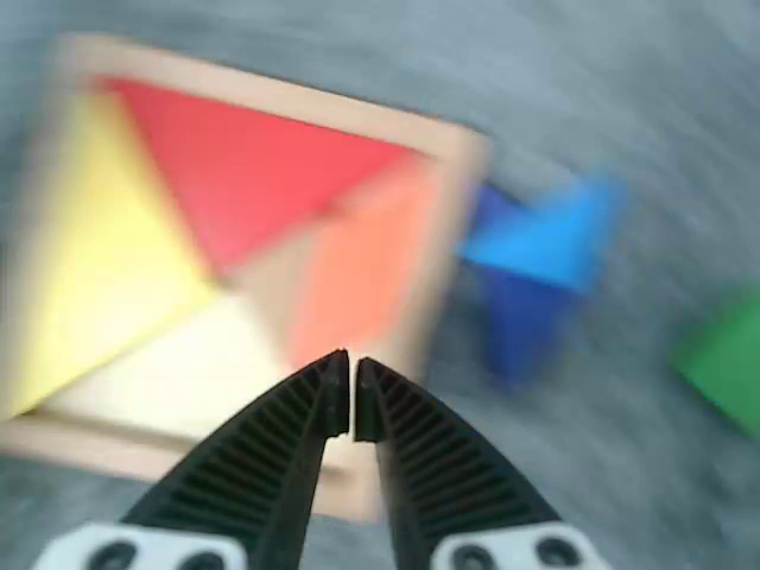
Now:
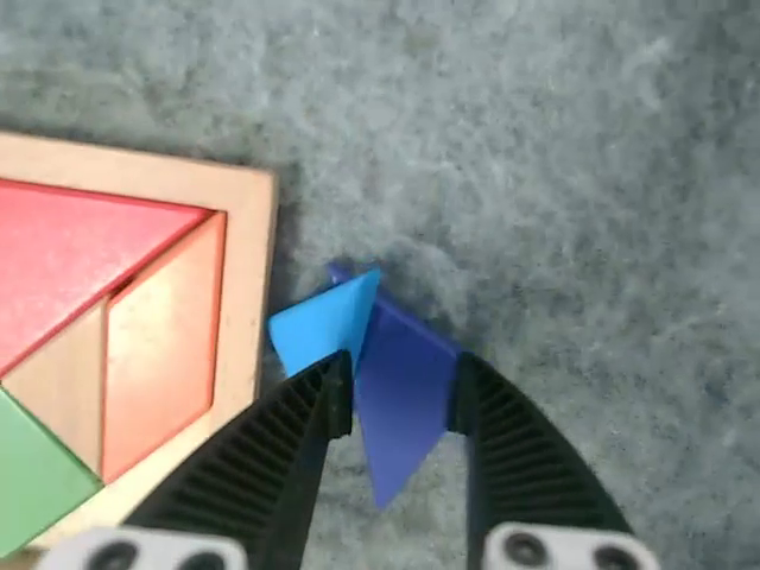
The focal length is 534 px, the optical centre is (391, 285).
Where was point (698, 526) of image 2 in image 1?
out of view
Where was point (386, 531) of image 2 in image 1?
[512, 426]
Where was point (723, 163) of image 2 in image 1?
out of view
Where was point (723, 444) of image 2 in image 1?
out of view
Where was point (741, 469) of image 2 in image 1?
out of view
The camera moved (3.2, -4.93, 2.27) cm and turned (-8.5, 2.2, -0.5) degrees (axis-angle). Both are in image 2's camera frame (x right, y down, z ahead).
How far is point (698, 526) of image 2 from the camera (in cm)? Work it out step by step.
Match in image 1: out of view, so can't triangulate
Depth: about 15.2 cm
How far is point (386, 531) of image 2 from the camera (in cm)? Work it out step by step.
Match in image 1: (512, 426)
Lens distortion: small
Without the rotation = (512, 426) rotated by (8.5, -2.2, 0.5) degrees = (487, 344)
Parallax in y = 344 - 531 = -187 px
Pixels from centre = 344 - 285 = 59 px
Depth = (focal length * move down - pixels from centre * move ahead) / parallax = (534 * (-4.93) - 59 * 2.27) / (-187) = (-2632.62 - 133.93) / (-187) = -2766.55 / (-187) = 14.8 cm
